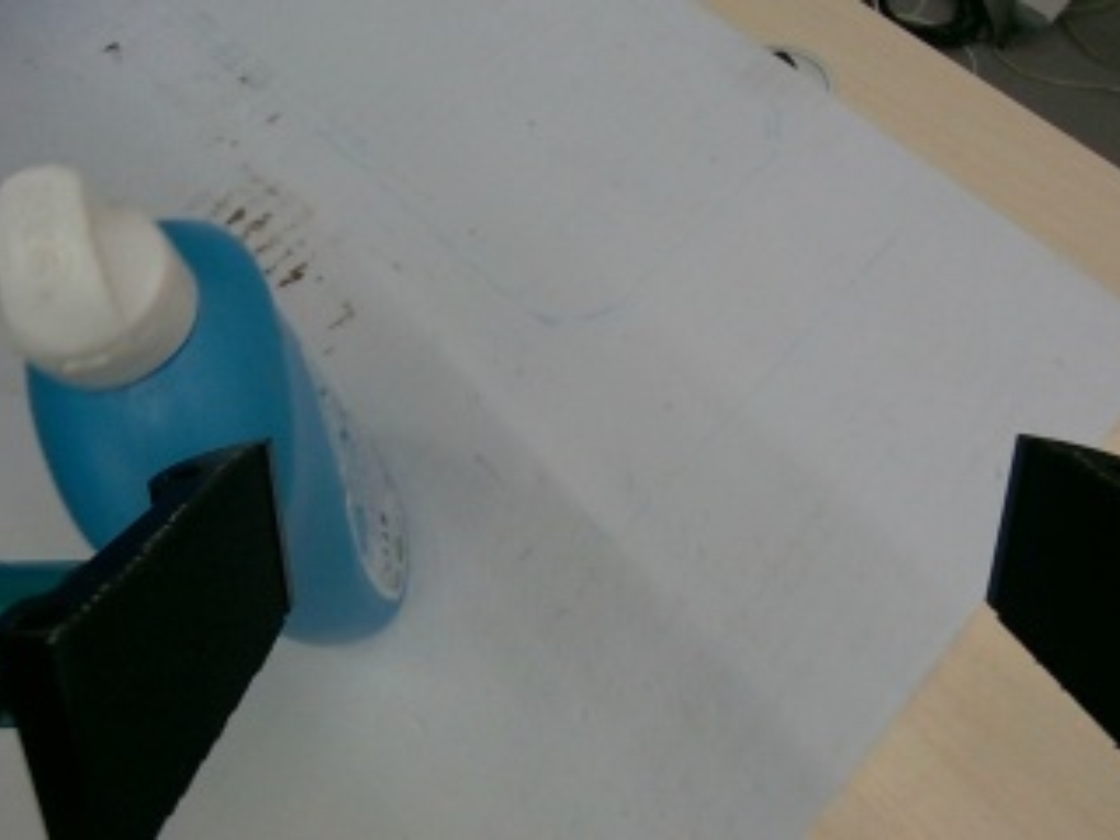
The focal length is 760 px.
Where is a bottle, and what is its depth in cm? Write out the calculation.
Position in the image: (166, 369)
Edge pixels: (62, 485), (297, 339)
Span in pixels = √((297 − 62)² + (485 − 339)²) = 277 px
Physical span ≈ 5.5 cm
Depth = focal length × physical span ÷ span in pixels = 760 × 5.5 ÷ 277 = 15.1 cm
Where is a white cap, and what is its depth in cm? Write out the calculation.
Position in the image: (96, 285)
Edge pixels: (16, 340), (142, 214)
Span in pixels = √((142 − 16)² + (340 − 214)²) = 178 px
Physical span ≈ 3.1 cm
Depth = focal length × physical span ÷ span in pixels = 760 × 3.1 ÷ 178 = 13.2 cm
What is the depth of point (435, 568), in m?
0.306
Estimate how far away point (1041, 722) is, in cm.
28.9
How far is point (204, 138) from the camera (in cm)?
38.2
